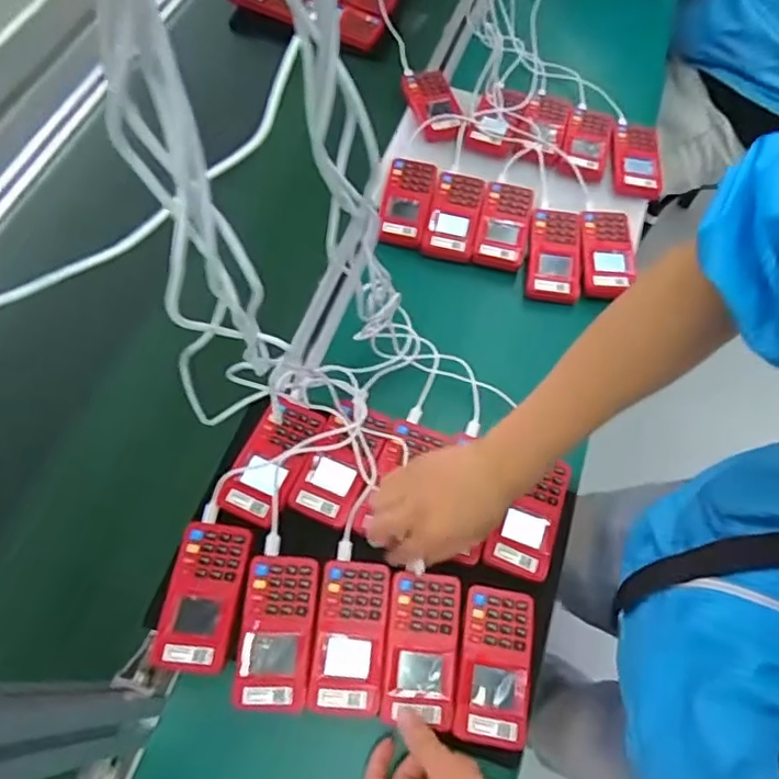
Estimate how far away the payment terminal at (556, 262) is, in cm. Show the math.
Edges: (559, 210), (550, 302)
Physical span ~ 11.4 cm
Apparent span = sqrt((559 - 550)**2 + (302 - 210)**2) = 92 px
Focal length ~ 620 px
Depth = focal length * physical span / apparent span = 620 * 11.4 / 92 = 76.8 cm
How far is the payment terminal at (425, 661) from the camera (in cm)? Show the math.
Edges: (449, 575), (436, 730)
Physical span ~ 13.6 cm
Apparent span = sqrt((449 - 436)**2 + (730 - 575)**2) = 156 px
Depth = focal length * physical span / apparent span = 620 * 13.6 / 156 = 54.1 cm
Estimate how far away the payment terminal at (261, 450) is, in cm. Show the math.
Edges: (300, 405), (239, 519)
Physical span ~ 12.7 cm
Apparent span = sqrt((300 - 239)**2 + (519 - 405)**2) = 129 px
Depth = focal length * physical span / apparent span = 620 * 12.7 / 129 = 61.0 cm
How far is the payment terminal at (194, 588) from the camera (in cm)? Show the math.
Edges: (222, 524), (183, 673)
Physical span ~ 13.7 cm
Apparent span = sqrt((222 - 183)**2 + (673 - 524)**2) = 154 px
Depth = focal length * physical span / apparent span = 620 * 13.7 / 154 = 55.2 cm
